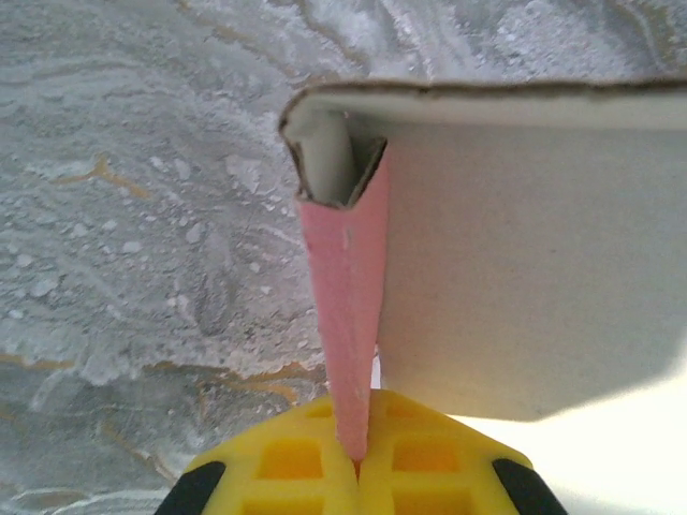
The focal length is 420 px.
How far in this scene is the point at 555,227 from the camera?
0.12m

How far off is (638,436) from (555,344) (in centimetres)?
4.8

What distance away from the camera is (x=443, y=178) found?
120mm

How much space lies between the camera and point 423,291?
127 mm

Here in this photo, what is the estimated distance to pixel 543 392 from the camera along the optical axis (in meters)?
0.14

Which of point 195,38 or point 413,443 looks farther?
point 195,38

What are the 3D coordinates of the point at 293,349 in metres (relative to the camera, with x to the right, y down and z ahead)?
(-0.016, 0.026, 0.122)

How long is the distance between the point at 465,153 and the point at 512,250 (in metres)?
0.03

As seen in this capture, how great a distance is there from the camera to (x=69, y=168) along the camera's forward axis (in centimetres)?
10.3

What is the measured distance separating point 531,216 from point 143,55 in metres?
0.11

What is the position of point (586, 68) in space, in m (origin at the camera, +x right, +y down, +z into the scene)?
(0.079, -0.063, 0.138)

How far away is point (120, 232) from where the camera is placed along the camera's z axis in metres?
0.11

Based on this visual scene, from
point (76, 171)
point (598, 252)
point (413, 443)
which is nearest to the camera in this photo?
point (413, 443)

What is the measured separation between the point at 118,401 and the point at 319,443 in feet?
0.23

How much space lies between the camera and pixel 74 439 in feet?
0.36

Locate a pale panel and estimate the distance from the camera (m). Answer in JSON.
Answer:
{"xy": [526, 268], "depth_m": 0.126}

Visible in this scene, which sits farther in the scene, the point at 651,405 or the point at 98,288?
the point at 651,405

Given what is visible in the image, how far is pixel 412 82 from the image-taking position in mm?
123
